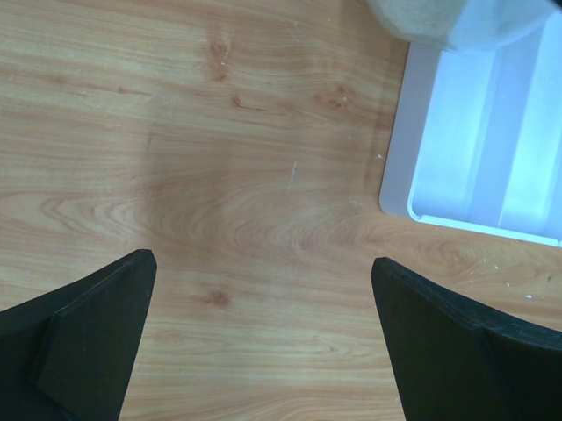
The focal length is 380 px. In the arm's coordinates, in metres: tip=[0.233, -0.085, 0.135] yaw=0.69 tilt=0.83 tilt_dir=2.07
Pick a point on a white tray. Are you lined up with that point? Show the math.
White tray: at (508, 162)
Spot straight below the gripper: (226, 228)
Offset right in the image ~ 0.233 m
Offset up in the image ~ 0.056 m
Image right, in the arm's axes = (cos(yaw), sin(yaw)) = (cos(0.69), sin(0.69)) = (0.771, 0.637)
Image up, in the arm's axes = (-sin(yaw), cos(yaw)) = (-0.637, 0.771)
Move = offset right * image right + offset up * image up = 0.233 * (0.771, 0.637) + 0.056 * (-0.637, 0.771) = (0.144, 0.192) m
New position = tip + move = (0.233, -0.085) + (0.144, 0.192) = (0.377, 0.107) m
Length of the move = sqrt(0.144**2 + 0.192**2) = 0.240 m
Lined up (within 0.02 m)? 0.240 >= 0.02, so no
